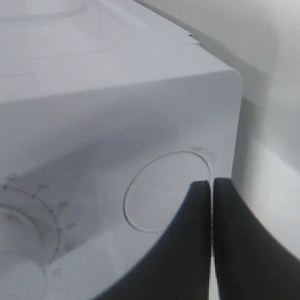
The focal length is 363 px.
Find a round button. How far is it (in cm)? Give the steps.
Pixel: (161, 194)
Edges: (130, 224), (193, 153)
Apparent size = √((193 - 130)² + (224 - 153)²) = 95 px
Real size ≈ 3.4 cm
Depth = focal length × real size / apparent size = 363 × 3.4 / 95 = 13.0 cm
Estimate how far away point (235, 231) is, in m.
0.085
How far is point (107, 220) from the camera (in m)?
0.124
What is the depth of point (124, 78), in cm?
11.1
